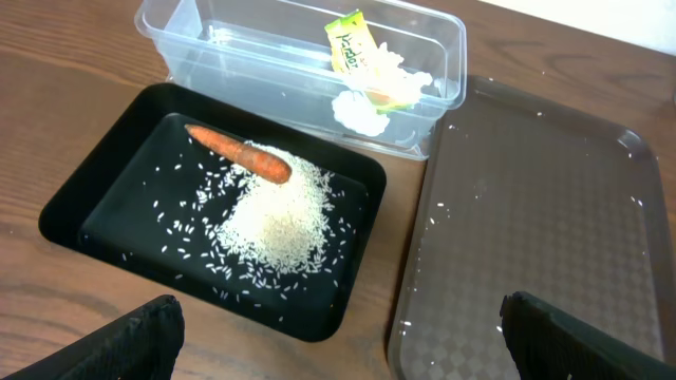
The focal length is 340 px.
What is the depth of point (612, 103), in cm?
50.6
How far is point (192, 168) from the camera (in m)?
0.365
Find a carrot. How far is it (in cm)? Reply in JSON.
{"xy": [245, 154], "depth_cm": 35.5}
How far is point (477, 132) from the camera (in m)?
0.443
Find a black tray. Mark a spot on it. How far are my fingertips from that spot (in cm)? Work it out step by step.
Where the fingertips would meet: at (336, 312), depth ≈ 9.5 cm
Black tray: at (99, 221), depth ≈ 32.9 cm
Forward = object depth − fingertip depth = 32.9 − 9.5 = 23.4 cm
Right of the fingertips ≈ -23.2 cm
Down from the fingertips ≈ -0.4 cm
Straight-line distance = √(forward² + right² + down²) = √(23.4² + (-23.2)² + (-0.4)²) = 33.0 cm
